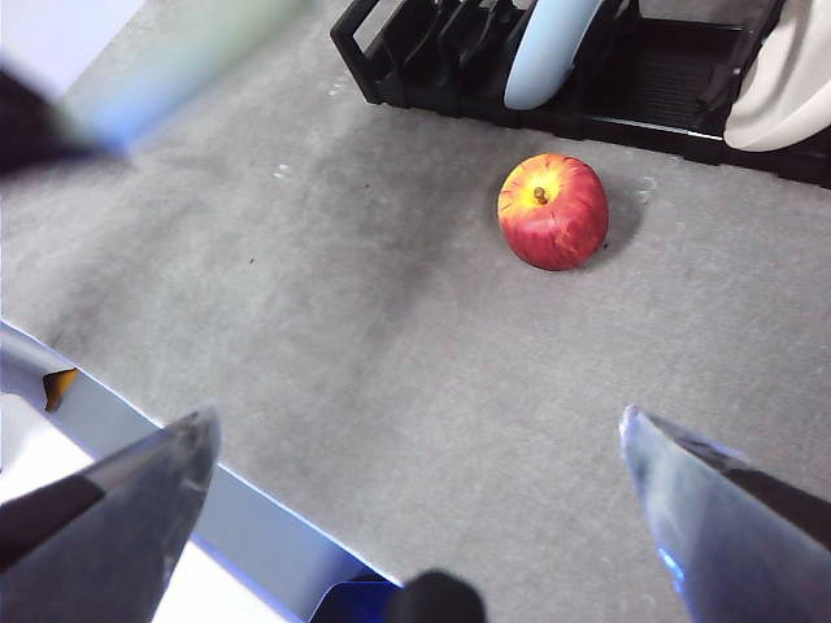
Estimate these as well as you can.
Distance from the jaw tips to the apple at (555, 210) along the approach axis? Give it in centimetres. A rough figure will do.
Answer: Looks like 24 centimetres.
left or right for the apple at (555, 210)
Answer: It's right for the apple at (555, 210).
